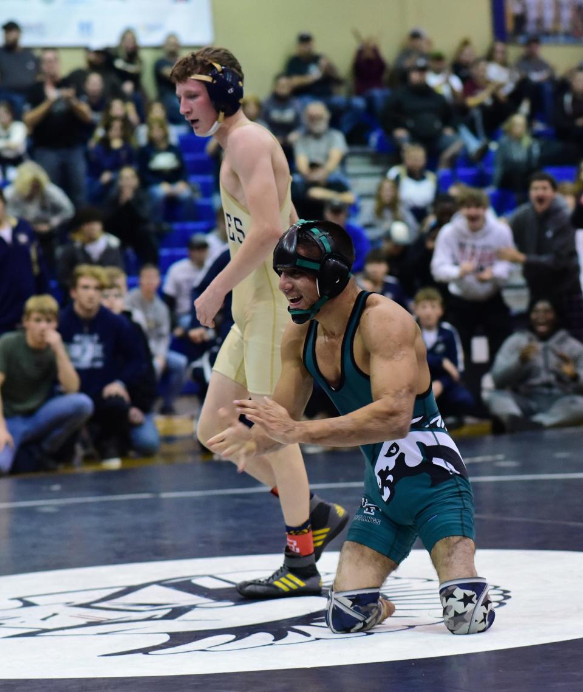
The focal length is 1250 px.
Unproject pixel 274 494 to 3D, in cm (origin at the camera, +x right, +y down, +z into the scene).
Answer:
(-6, 52, 439)

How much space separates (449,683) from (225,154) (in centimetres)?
203

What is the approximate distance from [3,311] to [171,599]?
4.79 m

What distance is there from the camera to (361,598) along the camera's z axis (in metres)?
3.19

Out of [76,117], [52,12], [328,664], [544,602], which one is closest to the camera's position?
[328,664]

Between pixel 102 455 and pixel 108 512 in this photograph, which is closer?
pixel 108 512

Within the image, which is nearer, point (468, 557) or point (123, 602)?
point (468, 557)

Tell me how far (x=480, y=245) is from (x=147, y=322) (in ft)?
8.37

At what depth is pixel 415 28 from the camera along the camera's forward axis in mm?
15891

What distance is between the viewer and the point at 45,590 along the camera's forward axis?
4.07 m

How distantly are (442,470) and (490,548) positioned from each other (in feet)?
3.99

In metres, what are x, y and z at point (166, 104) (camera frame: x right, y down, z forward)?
(-1.30, -2.50, 12.95)

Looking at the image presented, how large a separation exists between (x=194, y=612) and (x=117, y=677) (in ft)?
2.79

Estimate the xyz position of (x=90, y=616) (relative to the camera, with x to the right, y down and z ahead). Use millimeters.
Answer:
(-577, 777, 3592)

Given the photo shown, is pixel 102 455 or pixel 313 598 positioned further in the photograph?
pixel 102 455

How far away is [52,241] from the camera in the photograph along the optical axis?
9797 mm

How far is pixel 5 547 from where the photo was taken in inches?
198

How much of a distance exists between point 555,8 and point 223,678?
15.7m

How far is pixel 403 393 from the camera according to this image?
119 inches

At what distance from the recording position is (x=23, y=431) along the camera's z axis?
773 centimetres

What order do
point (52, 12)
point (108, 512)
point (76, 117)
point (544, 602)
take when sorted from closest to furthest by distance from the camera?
point (544, 602) < point (108, 512) < point (76, 117) < point (52, 12)

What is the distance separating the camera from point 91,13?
13594 mm

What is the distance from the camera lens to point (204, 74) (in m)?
3.98
